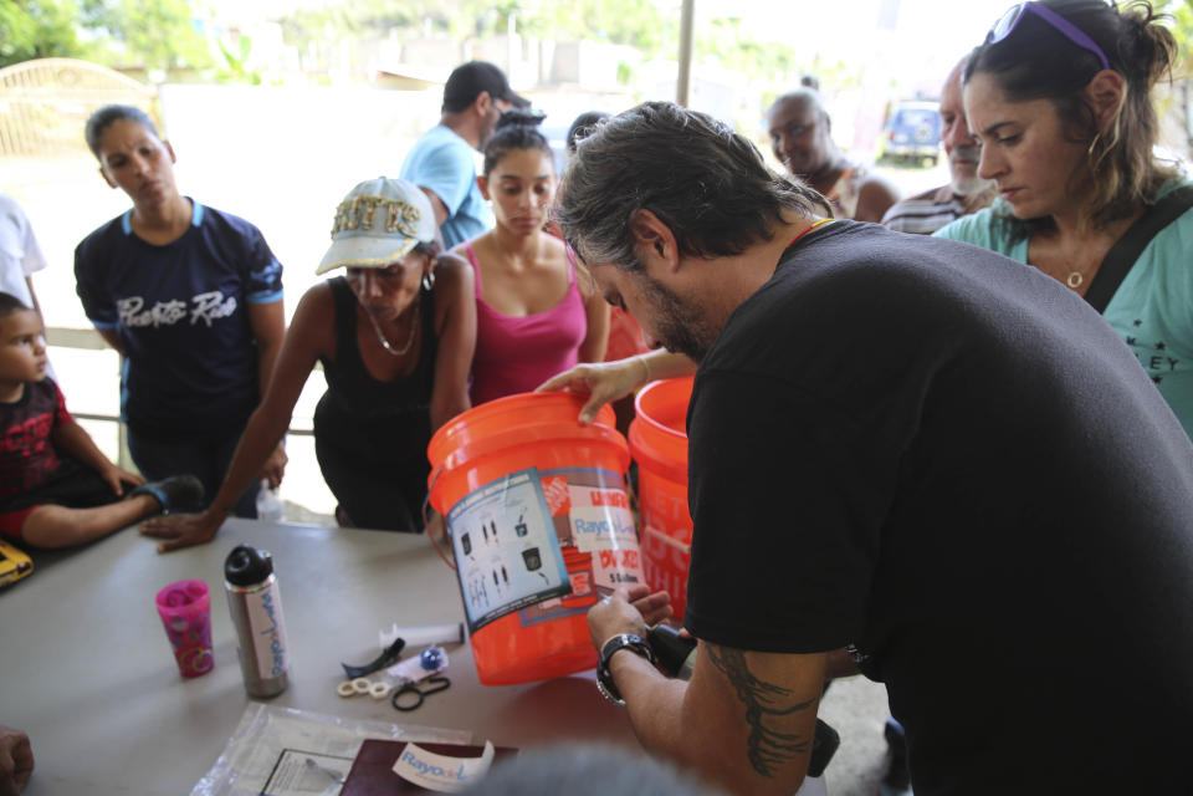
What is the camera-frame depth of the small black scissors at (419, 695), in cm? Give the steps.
Edge pixels: (393, 708), (443, 675)
Real span parallel to the image plane ~ 9.6 cm
Span in pixels = sqrt((443 - 393)**2 + (708 - 675)**2) = 60 px
Focal length ~ 740 px
Distance from the camera = focal length * real span / span in pixels = 740 * 9.6 / 60 = 118.4 cm
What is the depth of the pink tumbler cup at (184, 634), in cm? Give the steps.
Edge pixels: (179, 581), (195, 678)
Real span parallel to the image plane ~ 16.1 cm
Span in pixels = sqrt((195 - 179)**2 + (678 - 581)**2) = 98 px
Distance from the camera = focal length * real span / span in pixels = 740 * 16.1 / 98 = 121.6 cm
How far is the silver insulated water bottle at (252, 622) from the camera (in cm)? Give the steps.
Edge pixels: (242, 544), (273, 698)
Real span parallel to the image plane ~ 24.2 cm
Span in pixels = sqrt((273 - 242)**2 + (698 - 544)**2) = 157 px
Distance from the camera = focal length * real span / span in pixels = 740 * 24.2 / 157 = 114.1 cm
